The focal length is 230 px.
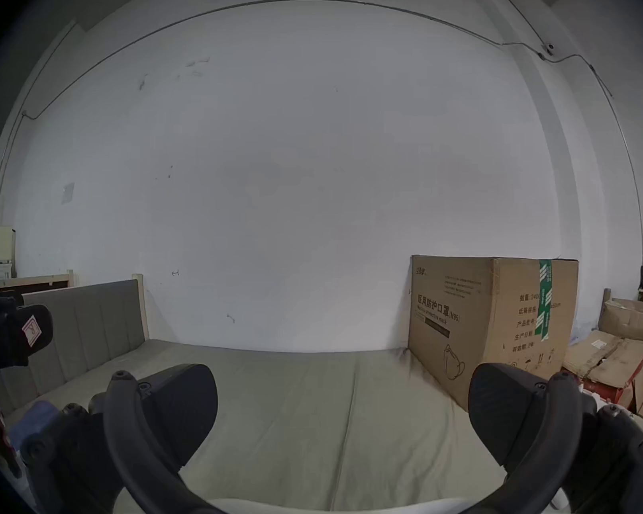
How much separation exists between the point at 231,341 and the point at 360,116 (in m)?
1.401

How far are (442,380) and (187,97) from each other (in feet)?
6.837

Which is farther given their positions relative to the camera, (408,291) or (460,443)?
(408,291)

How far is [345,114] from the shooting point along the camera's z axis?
1.091m

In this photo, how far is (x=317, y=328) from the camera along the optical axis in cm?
109.9

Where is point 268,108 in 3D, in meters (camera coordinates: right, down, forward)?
(-0.315, -0.843, 1.092)

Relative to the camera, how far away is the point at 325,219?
1099mm

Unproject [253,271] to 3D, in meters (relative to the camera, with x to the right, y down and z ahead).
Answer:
(-0.337, 0.072, 1.097)

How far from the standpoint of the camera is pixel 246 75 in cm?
109.1

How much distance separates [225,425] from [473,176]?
64.16 inches

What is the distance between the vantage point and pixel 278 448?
430mm

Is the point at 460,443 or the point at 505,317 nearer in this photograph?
the point at 460,443

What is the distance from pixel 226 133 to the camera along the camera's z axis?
3.581 ft

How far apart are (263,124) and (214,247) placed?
71.7 centimetres

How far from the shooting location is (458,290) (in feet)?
2.208

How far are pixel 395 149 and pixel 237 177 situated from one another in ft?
2.786

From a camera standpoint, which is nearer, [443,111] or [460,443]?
[460,443]

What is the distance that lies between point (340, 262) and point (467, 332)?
66.6 centimetres

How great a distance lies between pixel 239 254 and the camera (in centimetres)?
109.6

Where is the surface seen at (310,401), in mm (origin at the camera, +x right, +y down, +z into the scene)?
(-44, 481, 654)

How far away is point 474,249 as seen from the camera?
1088 millimetres

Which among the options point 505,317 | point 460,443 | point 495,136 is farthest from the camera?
point 495,136

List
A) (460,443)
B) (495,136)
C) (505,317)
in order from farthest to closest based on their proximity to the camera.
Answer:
(495,136) > (505,317) > (460,443)
